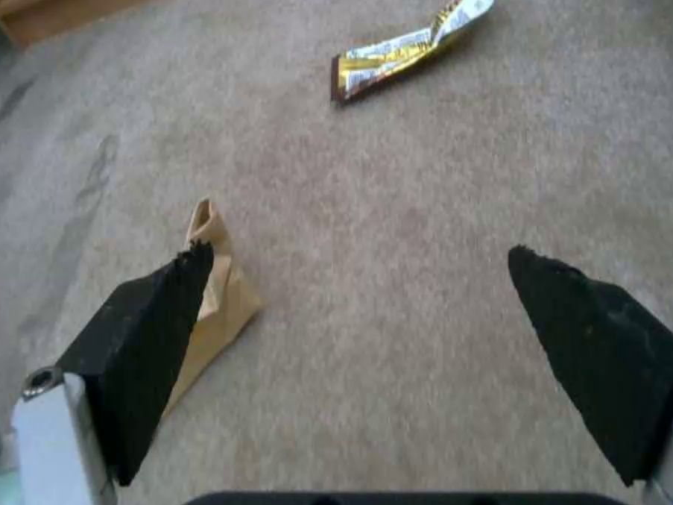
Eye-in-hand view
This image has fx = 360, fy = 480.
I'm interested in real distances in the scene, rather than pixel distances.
direct distance point [267, 301]–point [483, 162]	21.4 centimetres
point [626, 70] depth	33.1 centimetres
point [221, 420] depth (from camera)	28.2 centimetres
point [516, 317] or point [288, 336] in front	point [516, 317]
depth to point [197, 370]	29.6 centimetres
